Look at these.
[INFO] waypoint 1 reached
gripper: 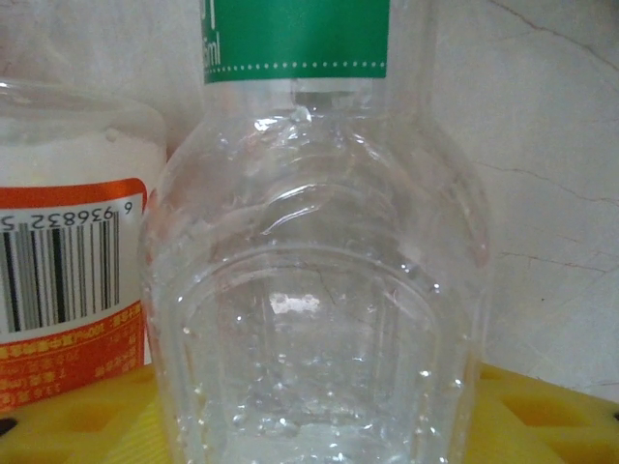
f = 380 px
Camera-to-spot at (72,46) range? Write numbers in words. ten centimetres
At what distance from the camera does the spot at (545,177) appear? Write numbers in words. ten centimetres
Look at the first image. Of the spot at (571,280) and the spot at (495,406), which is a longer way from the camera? the spot at (571,280)
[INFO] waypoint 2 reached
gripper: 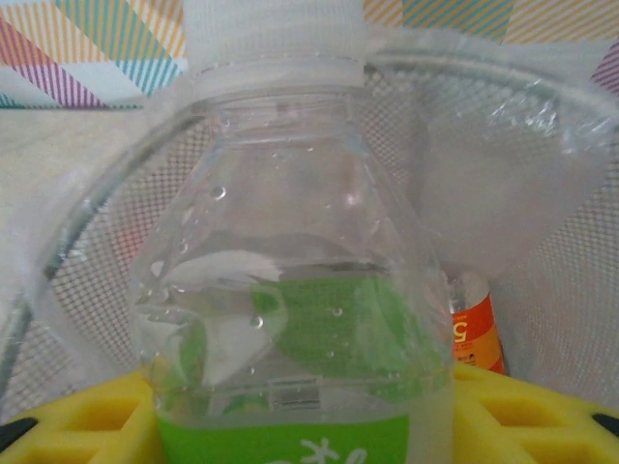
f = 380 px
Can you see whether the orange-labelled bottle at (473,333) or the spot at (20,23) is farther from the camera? the spot at (20,23)
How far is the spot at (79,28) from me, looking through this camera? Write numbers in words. forty-two centimetres
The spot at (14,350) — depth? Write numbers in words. fourteen centimetres
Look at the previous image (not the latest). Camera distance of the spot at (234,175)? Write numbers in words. nine centimetres
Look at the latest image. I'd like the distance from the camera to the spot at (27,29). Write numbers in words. forty-three centimetres
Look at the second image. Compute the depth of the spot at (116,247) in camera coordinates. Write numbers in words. sixteen centimetres
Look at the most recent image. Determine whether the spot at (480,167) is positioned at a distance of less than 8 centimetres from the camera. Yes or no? no
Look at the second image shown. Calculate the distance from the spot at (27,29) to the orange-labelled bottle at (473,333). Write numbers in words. fifty-six centimetres
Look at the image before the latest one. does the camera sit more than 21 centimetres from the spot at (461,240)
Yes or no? no
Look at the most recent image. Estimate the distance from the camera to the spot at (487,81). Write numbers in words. thirteen centimetres
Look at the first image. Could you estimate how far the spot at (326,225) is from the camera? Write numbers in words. nine centimetres
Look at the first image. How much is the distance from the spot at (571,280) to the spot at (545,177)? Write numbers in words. three centimetres
